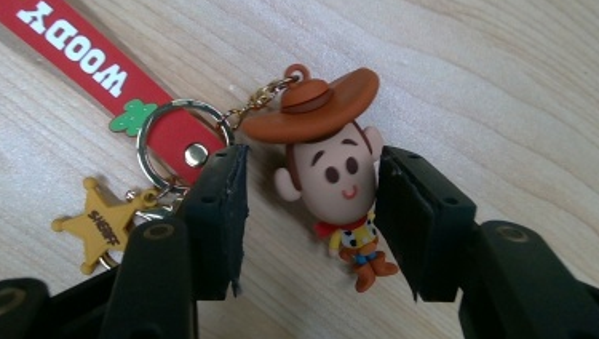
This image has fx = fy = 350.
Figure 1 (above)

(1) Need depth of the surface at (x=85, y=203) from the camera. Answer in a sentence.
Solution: Its depth is about 10.5 cm.
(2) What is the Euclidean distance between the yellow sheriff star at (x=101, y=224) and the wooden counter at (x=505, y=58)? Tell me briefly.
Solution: Close to 15.5 cm.
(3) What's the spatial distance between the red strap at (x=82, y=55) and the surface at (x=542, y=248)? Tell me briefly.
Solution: Roughly 12.3 cm in a straight line.
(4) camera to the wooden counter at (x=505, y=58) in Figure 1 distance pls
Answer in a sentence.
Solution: It's about 13.4 cm away.
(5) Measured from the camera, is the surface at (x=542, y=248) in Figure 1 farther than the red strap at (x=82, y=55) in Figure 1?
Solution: No.
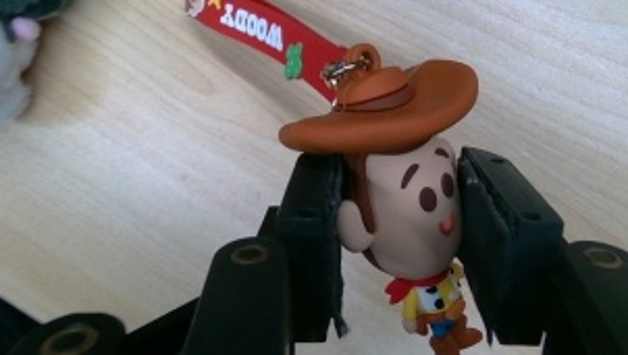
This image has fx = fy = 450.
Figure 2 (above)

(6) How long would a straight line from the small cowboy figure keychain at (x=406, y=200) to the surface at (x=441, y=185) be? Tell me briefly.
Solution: Roughly 0.8 cm in a straight line.
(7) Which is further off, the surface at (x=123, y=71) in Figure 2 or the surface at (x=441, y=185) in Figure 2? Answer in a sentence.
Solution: The farther one is the surface at (x=123, y=71) in Figure 2.
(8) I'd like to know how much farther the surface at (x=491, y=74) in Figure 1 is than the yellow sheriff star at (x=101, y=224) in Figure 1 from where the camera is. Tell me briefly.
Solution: Approximately 2.9 cm.
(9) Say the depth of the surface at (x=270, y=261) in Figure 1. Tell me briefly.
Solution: Looks like 12.1 cm.
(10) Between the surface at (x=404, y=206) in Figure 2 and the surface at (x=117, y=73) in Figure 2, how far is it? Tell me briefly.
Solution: Just about 17.6 cm.
